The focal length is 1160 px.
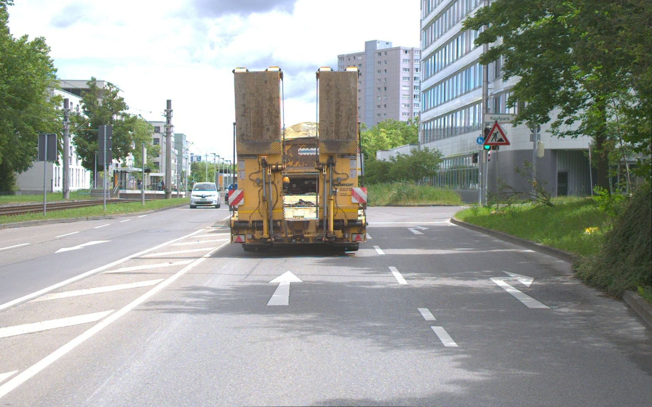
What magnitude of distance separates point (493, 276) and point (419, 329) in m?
5.59

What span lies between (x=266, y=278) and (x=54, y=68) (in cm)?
6495

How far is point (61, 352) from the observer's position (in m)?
9.84

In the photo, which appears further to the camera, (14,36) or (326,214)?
(14,36)

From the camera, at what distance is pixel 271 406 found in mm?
7692

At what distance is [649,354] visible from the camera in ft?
33.4

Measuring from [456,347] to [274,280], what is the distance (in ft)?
20.5

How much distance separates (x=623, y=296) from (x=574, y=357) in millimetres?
4757

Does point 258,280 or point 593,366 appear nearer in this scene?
point 593,366

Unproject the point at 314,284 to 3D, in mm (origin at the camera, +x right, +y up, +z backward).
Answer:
(-122, -1146, -15720)

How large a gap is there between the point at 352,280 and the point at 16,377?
26.7 feet

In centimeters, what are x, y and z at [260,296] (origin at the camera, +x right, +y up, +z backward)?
(-78, -119, -1428)

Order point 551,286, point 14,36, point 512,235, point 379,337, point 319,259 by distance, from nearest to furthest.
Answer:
1. point 379,337
2. point 551,286
3. point 319,259
4. point 512,235
5. point 14,36

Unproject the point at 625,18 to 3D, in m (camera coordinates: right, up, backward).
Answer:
(3.60, 2.16, -13.92)

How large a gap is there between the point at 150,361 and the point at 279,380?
128 cm

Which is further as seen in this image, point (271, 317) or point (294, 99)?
point (294, 99)

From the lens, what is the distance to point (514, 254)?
2111 centimetres

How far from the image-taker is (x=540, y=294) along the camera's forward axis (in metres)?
14.9

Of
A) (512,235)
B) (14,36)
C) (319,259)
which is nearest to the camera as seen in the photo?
(319,259)

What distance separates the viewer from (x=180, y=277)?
54.4 feet

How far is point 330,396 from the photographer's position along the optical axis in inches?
317

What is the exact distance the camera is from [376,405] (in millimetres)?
7834

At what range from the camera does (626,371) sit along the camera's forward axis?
9.26 metres
